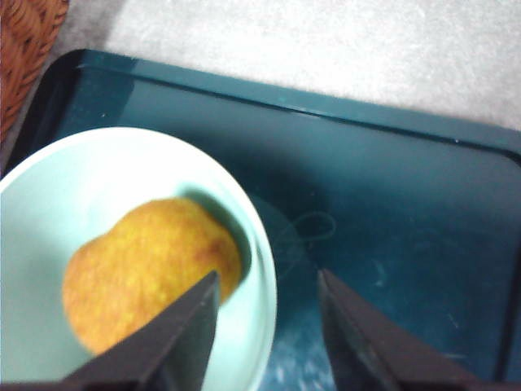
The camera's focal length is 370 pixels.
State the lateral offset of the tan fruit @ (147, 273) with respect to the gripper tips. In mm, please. It comes to 45 millimetres to the left.
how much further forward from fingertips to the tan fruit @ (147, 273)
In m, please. 0.011 metres ahead.
